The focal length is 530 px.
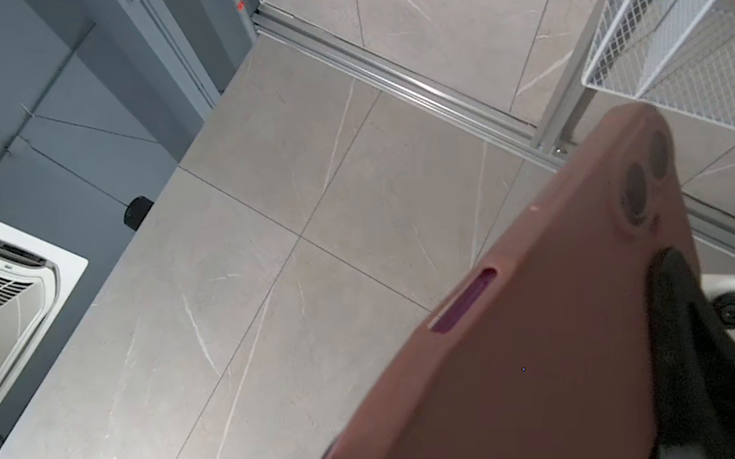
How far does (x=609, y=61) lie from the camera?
0.457 metres

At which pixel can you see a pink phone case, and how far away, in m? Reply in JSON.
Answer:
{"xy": [518, 387], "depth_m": 0.112}

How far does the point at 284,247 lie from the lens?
0.816m

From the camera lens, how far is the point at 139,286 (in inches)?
32.24

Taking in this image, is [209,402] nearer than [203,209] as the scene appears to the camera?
Yes

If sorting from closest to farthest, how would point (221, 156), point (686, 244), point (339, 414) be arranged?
point (686, 244)
point (339, 414)
point (221, 156)

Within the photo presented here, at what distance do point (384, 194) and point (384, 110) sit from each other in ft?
0.450

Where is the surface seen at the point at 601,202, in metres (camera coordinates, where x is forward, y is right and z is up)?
(0.138, 0.059, 0.006)

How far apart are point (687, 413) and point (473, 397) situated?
3.31 inches

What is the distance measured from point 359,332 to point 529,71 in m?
0.409

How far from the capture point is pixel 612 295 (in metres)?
0.140

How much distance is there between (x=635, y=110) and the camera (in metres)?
0.155

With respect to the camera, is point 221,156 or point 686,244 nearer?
point 686,244

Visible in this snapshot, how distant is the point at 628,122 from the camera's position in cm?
15.2

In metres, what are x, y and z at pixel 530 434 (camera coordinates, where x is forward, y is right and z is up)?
(0.114, 0.034, -0.040)

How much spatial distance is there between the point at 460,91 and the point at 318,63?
24.8 cm

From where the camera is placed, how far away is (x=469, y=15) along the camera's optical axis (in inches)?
26.08

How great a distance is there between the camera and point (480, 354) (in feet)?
0.341
